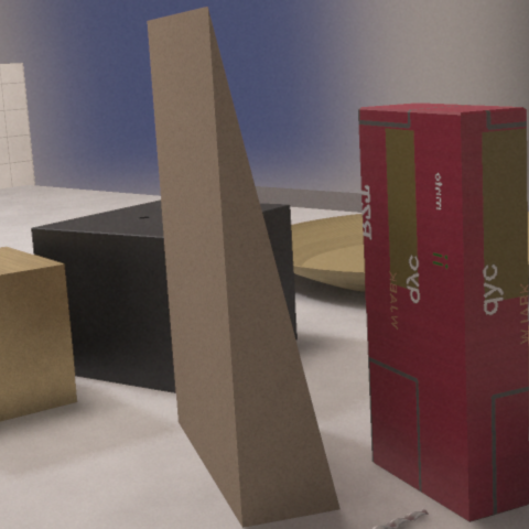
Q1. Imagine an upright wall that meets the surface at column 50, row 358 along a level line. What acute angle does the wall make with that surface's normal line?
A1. About 90°.

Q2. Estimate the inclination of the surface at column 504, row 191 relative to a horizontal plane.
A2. About 90°.

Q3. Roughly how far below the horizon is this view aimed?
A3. About 11°.

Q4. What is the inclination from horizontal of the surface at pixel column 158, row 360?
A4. About 90°.

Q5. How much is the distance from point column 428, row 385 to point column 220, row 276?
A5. About 8.3 centimetres.

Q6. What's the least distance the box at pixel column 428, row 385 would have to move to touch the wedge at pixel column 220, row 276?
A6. About 2.6 centimetres.

